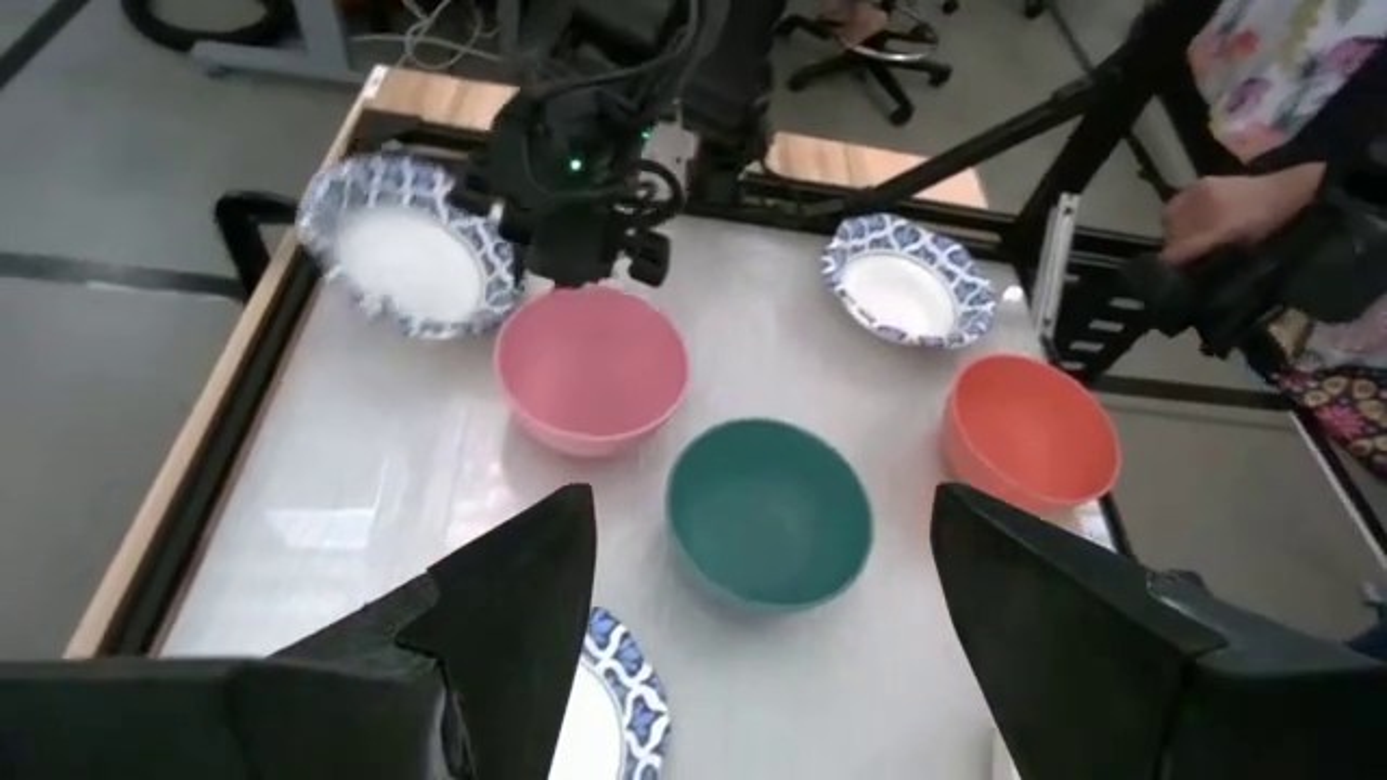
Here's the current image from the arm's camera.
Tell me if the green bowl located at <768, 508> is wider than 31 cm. nope
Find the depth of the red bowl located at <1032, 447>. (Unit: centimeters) Looks like 66.0 cm.
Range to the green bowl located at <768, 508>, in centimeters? 56.5 cm.
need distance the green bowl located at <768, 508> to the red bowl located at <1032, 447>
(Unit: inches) It's about 11.0 in.
